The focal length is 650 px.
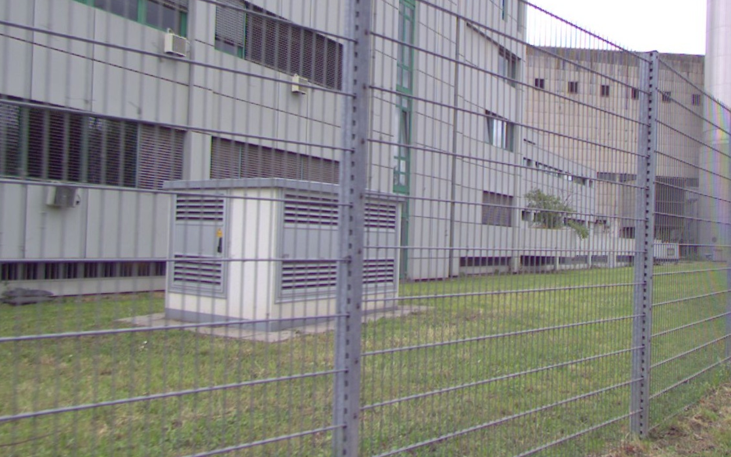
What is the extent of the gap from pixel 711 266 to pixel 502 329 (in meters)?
3.14

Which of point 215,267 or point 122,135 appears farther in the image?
point 122,135

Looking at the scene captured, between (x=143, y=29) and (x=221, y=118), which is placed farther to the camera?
(x=221, y=118)

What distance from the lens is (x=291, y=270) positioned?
8127mm

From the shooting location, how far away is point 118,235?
52.7 ft

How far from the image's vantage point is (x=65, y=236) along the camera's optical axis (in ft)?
49.4

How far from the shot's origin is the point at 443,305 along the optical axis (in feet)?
33.3

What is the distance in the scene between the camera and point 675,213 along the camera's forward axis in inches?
177

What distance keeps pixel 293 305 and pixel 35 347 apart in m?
2.83

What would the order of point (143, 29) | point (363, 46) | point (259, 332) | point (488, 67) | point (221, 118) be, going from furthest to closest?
point (221, 118) → point (259, 332) → point (488, 67) → point (363, 46) → point (143, 29)

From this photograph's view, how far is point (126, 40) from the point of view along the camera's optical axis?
1.92 metres

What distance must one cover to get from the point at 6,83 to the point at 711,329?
45.5 ft

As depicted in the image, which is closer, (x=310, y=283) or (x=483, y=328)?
(x=483, y=328)

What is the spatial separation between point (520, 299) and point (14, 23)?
1038cm

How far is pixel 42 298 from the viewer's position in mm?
14212

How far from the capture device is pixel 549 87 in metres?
3.28

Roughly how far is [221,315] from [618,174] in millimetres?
5832

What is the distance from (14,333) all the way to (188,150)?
9907 mm

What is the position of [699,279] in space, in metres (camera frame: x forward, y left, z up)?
(16.65, -8.83, -1.32)

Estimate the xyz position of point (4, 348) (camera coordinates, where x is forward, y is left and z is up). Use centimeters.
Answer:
(738, 393, -127)

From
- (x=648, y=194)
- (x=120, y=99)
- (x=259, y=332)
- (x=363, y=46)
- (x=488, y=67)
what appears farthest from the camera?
(x=120, y=99)

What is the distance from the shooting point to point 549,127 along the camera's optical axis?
3.32m

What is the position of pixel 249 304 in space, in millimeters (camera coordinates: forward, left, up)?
(8134, 1417, -903)
